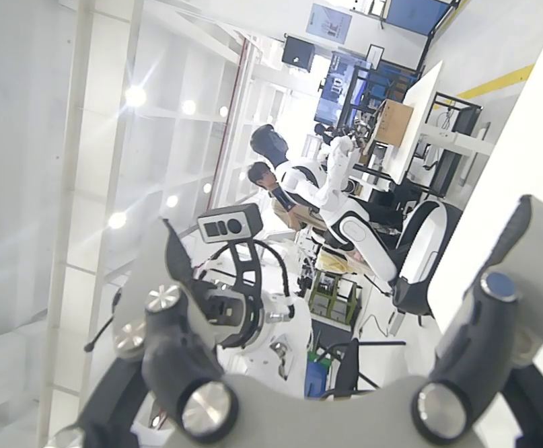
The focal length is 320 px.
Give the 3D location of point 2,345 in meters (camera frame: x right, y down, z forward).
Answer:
(-2.787, 1.279, 4.052)

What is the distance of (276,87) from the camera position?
5.81 metres

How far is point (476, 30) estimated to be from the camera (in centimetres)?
235.2

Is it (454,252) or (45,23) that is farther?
(45,23)

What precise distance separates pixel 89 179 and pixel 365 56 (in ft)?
12.39

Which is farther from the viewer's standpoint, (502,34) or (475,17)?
(475,17)

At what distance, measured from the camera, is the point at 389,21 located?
4.09 m

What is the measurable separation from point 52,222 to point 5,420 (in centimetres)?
246.3

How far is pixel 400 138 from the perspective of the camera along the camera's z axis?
147.5cm

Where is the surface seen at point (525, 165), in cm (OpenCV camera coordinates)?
(34.4, -7.9, 33.8)

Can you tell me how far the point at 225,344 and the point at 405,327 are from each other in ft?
8.43

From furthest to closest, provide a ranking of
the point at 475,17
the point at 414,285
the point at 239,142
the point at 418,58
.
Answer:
1. the point at 239,142
2. the point at 418,58
3. the point at 475,17
4. the point at 414,285

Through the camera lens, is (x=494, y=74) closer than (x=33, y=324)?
Yes

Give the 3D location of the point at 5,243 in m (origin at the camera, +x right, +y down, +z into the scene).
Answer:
(-2.604, 0.164, 3.743)

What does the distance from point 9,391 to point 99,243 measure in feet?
6.31

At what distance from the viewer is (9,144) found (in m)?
3.49

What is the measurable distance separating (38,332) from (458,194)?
4.94 metres

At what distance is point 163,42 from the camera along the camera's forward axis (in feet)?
14.56

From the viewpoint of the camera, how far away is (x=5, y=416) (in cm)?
449.4

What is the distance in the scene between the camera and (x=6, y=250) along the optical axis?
379.1cm

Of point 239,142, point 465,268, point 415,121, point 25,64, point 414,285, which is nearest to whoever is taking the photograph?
point 465,268

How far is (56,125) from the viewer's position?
3.80 m

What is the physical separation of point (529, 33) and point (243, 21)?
3819 mm
